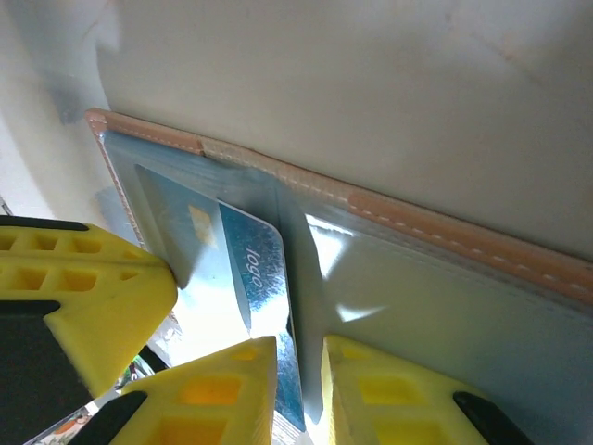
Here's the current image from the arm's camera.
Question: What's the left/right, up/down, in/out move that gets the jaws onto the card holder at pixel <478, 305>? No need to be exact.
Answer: 3 cm right, 3 cm up and 2 cm back to reach the card holder at pixel <478, 305>.

